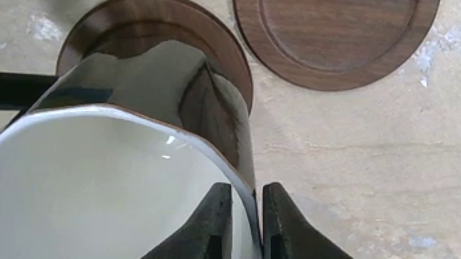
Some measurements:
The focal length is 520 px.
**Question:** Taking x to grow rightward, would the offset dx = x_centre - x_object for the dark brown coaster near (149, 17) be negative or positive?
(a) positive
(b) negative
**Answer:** a

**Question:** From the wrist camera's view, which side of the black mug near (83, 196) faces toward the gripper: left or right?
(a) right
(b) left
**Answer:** a

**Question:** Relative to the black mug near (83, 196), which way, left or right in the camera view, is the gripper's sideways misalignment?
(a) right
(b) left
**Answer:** a

